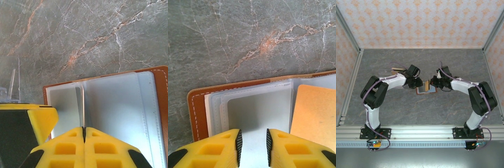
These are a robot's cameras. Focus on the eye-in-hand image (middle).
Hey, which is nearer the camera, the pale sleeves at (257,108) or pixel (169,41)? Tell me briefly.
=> Looking at the pale sleeves at (257,108) and pixel (169,41), the camera sits closer to pixel (169,41).
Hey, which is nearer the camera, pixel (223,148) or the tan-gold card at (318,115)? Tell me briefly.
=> Looking at pixel (223,148) and the tan-gold card at (318,115), the camera sits closer to pixel (223,148).
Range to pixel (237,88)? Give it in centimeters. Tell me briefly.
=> The estimated depth of pixel (237,88) from the camera is 9.5 cm.
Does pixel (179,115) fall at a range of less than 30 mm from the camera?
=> no
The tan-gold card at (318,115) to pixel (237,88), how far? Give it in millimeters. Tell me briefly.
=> As the crow flies, the tan-gold card at (318,115) to pixel (237,88) is 61 mm.
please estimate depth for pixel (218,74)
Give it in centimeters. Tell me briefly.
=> Relative to the camera, pixel (218,74) sits at a depth of 8.9 cm.
